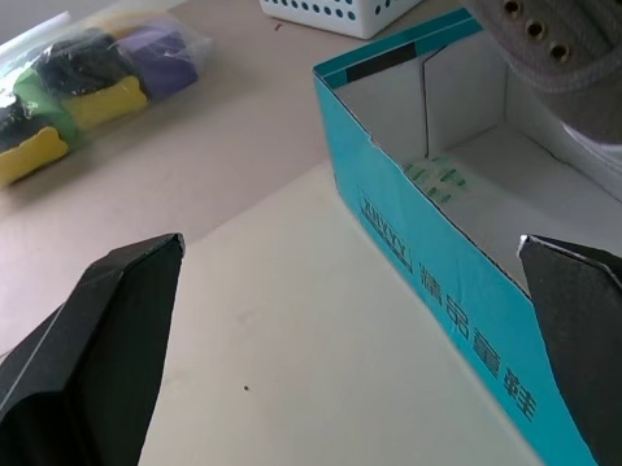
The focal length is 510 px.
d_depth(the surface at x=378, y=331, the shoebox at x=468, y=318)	5 cm
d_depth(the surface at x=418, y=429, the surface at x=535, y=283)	11 cm
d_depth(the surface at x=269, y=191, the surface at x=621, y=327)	26 cm
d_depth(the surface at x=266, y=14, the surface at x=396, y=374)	31 cm
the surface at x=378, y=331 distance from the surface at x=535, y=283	15 cm
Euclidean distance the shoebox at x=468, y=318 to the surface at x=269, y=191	17 cm
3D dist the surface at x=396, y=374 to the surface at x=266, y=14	43 cm
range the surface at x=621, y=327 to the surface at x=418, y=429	16 cm
